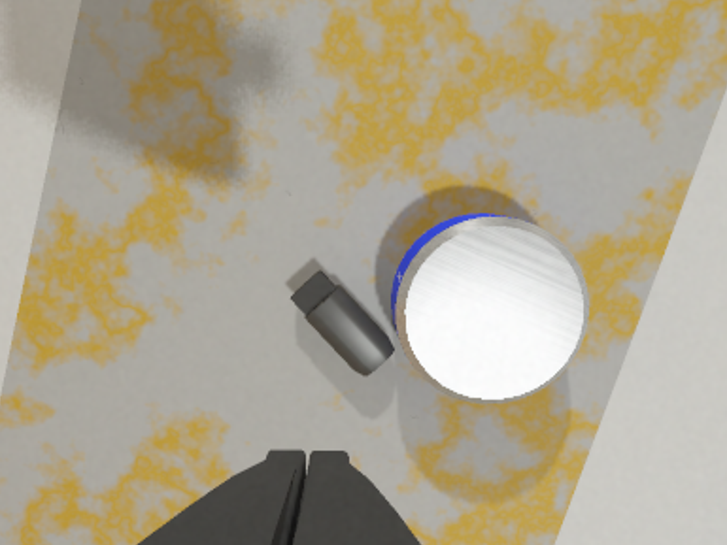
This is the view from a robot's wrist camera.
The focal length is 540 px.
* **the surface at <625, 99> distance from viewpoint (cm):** 26.0
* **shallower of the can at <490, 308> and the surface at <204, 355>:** can at <490, 308>
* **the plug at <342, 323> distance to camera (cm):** 25.7
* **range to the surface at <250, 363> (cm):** 27.6
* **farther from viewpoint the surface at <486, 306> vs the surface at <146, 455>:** surface at <146, 455>
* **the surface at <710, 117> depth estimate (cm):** 26.2
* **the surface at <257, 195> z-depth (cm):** 26.3
